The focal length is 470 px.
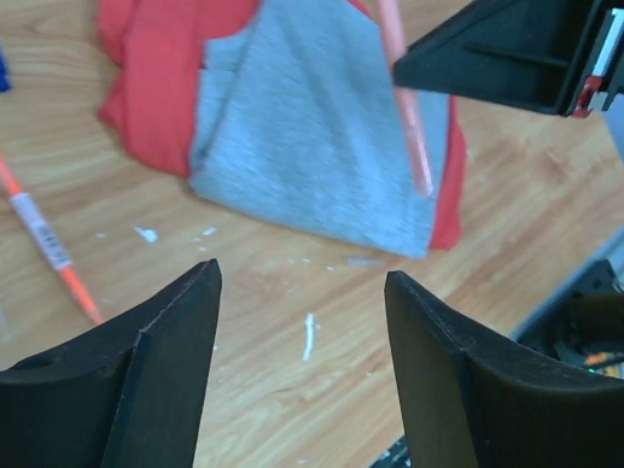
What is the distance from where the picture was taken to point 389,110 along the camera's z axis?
1.251 ft

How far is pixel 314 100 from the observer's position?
0.342 meters

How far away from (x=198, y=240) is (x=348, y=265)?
0.124 meters

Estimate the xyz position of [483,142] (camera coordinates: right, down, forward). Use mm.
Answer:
(181, -96, 497)

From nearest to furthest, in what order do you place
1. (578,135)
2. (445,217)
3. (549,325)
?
(445,217) → (549,325) → (578,135)

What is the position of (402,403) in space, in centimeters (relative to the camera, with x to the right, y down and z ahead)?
(2.3, 4.3, 12.2)

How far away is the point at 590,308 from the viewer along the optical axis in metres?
0.484

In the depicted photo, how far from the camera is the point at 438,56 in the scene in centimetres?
22.9

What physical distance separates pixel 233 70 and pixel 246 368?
8.03 inches

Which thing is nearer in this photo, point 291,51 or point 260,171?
point 260,171

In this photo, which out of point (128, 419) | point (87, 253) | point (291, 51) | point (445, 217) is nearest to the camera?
point (128, 419)

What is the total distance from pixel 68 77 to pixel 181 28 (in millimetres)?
79

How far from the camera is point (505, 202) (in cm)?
49.8

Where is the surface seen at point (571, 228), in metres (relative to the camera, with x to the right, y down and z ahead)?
(0.304, -0.007, 0.555)

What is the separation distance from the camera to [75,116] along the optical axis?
291 millimetres

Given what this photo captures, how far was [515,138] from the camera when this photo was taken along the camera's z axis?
52.9 centimetres

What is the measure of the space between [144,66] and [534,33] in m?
0.220

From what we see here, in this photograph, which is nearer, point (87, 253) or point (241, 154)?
point (87, 253)

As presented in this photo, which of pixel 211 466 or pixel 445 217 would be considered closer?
pixel 211 466

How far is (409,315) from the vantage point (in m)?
0.113

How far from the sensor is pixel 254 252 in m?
0.340

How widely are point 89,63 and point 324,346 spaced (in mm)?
256

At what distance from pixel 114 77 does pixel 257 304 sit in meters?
0.183
